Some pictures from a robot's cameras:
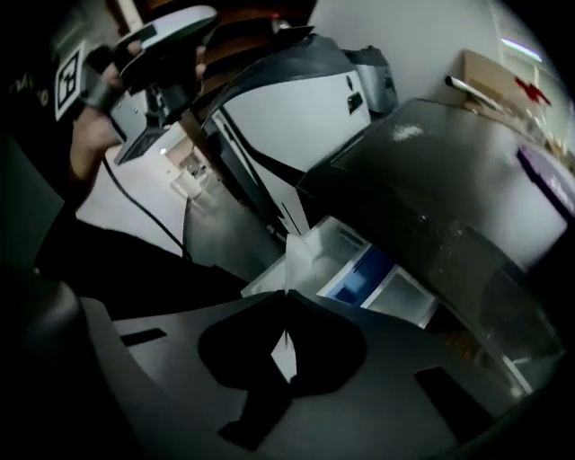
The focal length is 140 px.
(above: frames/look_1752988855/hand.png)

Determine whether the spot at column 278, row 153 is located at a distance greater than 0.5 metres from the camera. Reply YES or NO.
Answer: NO
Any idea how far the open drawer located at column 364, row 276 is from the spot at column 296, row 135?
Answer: 0.358 metres
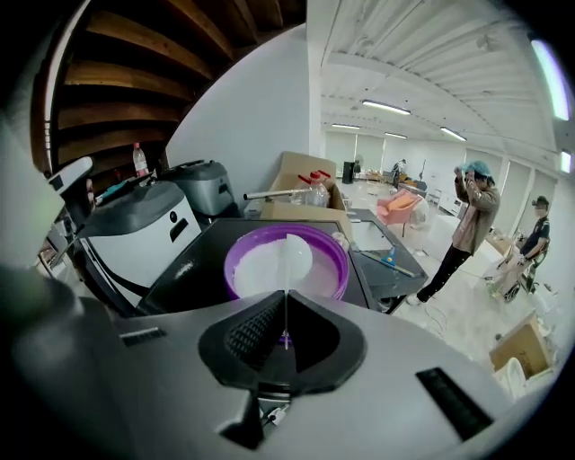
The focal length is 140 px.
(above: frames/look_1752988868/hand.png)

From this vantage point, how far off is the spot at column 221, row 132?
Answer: 1.144 metres
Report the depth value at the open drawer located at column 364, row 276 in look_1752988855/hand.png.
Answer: 0.129 metres
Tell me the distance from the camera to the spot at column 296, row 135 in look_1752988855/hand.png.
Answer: 0.324 metres
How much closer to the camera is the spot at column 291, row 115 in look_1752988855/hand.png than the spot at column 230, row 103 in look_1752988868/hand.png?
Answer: 0.707 metres
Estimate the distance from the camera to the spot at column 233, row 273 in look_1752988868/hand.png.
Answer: 0.181 metres
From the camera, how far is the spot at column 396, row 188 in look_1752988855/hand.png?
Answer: 0.112 metres
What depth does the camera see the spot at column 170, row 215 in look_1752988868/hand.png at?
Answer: 0.495 metres
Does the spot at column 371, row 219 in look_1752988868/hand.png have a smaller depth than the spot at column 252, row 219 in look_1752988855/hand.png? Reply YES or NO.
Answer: YES
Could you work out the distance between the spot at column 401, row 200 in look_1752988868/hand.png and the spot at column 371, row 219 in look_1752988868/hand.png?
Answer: 1.855 metres
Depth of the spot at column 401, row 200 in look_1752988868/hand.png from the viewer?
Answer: 2.256 metres
